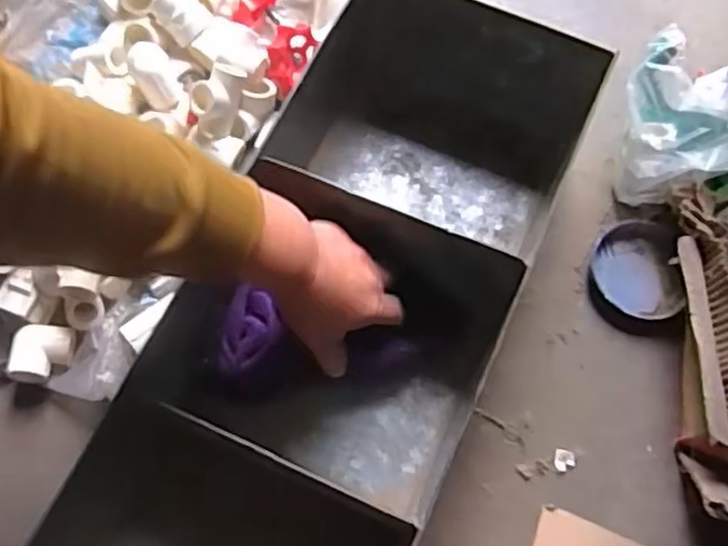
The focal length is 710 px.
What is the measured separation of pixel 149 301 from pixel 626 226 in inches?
15.61

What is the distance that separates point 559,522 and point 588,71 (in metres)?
0.337

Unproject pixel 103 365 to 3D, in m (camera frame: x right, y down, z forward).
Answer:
(-0.196, 0.070, 0.520)

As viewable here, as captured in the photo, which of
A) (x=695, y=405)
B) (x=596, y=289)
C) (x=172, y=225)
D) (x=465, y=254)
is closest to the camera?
(x=172, y=225)

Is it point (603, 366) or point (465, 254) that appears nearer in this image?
point (465, 254)

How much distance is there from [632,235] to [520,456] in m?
0.213

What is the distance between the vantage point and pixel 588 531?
1.464ft

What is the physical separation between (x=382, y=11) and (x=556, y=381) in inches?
12.63

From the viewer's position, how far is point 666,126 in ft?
1.933

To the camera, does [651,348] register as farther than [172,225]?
Yes

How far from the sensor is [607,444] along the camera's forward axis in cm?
54.6

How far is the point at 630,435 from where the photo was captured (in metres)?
0.547

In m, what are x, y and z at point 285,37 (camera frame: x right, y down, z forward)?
(-0.065, -0.194, 0.582)

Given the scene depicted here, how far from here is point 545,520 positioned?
447 mm

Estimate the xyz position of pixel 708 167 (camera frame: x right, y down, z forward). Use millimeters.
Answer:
(255, -78, 540)

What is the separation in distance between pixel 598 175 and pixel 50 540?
20.58 inches

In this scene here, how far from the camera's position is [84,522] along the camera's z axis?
1.603ft

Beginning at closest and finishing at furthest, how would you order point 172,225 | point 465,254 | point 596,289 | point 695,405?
point 172,225
point 465,254
point 695,405
point 596,289

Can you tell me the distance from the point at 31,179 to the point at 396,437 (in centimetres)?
34.6

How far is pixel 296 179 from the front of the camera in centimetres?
47.7

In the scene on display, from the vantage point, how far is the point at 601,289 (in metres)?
0.585

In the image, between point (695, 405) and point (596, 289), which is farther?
point (596, 289)

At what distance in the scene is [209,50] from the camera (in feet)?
1.979
